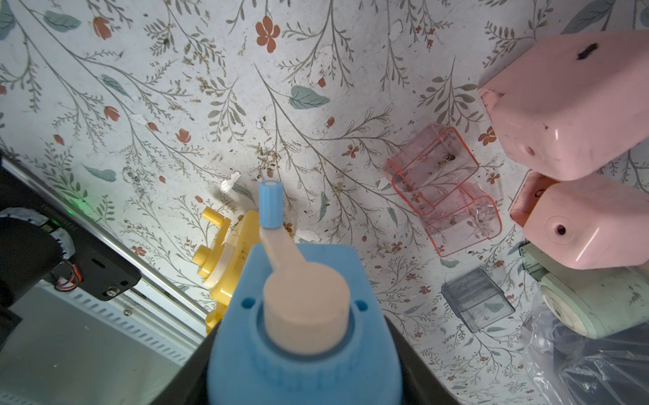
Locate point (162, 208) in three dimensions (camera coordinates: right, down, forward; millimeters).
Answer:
(-150, 7, 233)

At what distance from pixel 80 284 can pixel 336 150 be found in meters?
0.327

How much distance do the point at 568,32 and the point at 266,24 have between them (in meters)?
0.224

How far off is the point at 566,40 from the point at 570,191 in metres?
0.107

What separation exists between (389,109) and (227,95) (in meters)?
0.134

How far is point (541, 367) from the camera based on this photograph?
318mm

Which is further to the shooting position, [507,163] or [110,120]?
[507,163]

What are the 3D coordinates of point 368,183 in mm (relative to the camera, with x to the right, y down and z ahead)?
(59, -16, 226)

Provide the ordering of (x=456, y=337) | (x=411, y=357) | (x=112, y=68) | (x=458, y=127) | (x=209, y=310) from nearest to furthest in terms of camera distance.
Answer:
(x=411, y=357), (x=112, y=68), (x=458, y=127), (x=209, y=310), (x=456, y=337)

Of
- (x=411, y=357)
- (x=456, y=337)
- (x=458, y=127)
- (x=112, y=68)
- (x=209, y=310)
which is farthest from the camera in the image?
(x=456, y=337)

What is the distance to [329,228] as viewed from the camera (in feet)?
0.829

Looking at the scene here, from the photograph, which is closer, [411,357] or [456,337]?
[411,357]

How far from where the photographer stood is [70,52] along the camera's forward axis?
6.53 inches

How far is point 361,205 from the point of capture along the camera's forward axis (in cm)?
23.9

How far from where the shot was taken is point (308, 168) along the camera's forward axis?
21.6cm

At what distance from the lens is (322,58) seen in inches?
6.81

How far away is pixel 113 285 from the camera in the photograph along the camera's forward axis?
0.270m

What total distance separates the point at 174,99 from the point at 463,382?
65.1 cm

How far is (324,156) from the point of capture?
0.211 metres

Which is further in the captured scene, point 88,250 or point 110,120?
point 88,250

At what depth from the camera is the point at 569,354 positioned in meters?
0.285

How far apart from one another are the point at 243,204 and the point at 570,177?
250 millimetres

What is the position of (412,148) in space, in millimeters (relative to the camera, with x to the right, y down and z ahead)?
(95, -45, 209)
